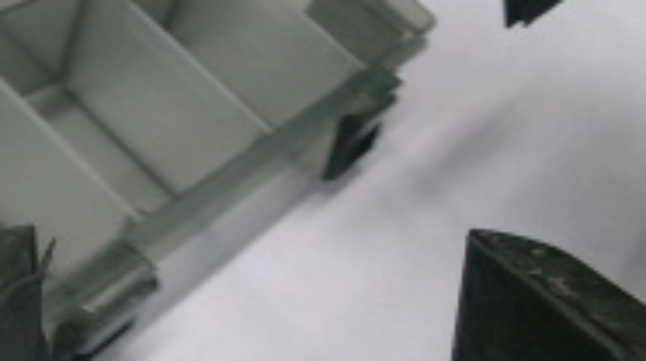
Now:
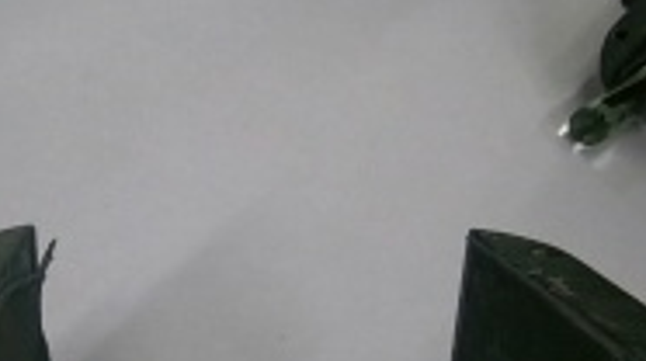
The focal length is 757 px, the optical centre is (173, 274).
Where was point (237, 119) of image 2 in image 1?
out of view
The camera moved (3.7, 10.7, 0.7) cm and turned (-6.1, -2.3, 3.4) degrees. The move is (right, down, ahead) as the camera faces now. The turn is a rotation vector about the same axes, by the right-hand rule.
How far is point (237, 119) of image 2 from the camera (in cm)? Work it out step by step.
In image 1: out of view, so can't triangulate
Estimated depth ≈ 16.4 cm
